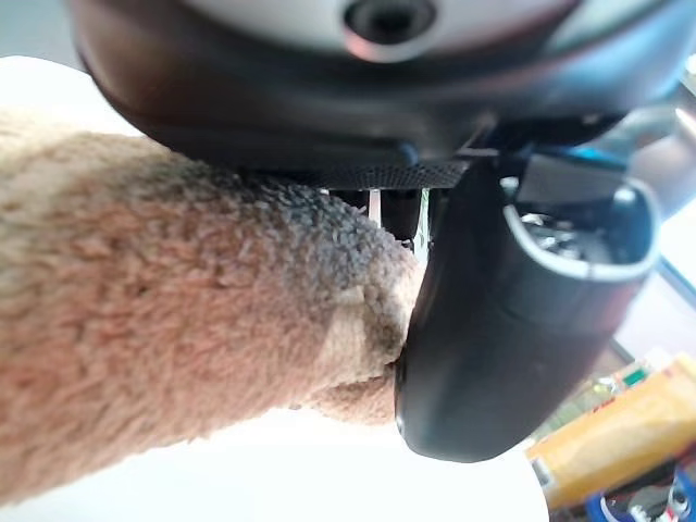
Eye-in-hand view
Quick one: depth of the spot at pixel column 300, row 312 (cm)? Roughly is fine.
around 7 centimeters

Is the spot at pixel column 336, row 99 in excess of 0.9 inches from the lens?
yes

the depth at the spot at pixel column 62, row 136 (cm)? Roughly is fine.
around 5 centimeters

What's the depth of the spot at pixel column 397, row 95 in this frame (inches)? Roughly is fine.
around 2 inches

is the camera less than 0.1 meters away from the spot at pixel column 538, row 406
yes

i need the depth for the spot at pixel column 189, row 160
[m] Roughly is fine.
around 0.06 meters

